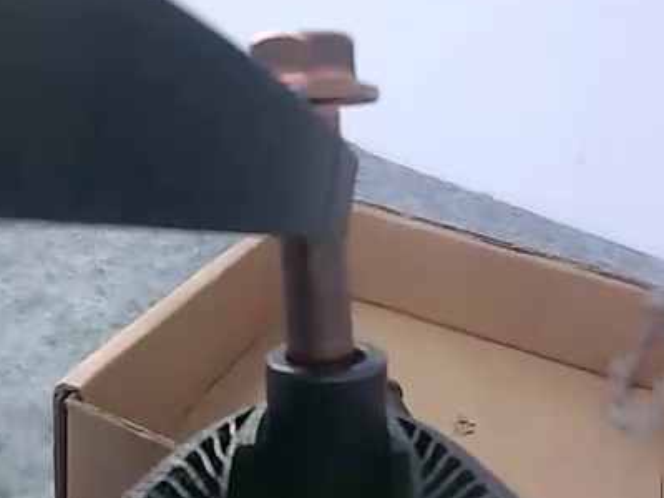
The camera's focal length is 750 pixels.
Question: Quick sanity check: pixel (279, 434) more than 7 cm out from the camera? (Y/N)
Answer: Y

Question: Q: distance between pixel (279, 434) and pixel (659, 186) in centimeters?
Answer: Pixel (279, 434) and pixel (659, 186) are 38.0 cm apart.

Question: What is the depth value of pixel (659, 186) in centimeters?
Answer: The estimated depth of pixel (659, 186) from the camera is 43.3 cm.

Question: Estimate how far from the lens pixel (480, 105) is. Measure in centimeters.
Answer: The camera sees pixel (480, 105) at a depth of 46.8 cm.

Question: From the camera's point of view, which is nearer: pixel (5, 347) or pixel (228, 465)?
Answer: Of pixel (5, 347) and pixel (228, 465), the one in front from the camera's view is pixel (228, 465).

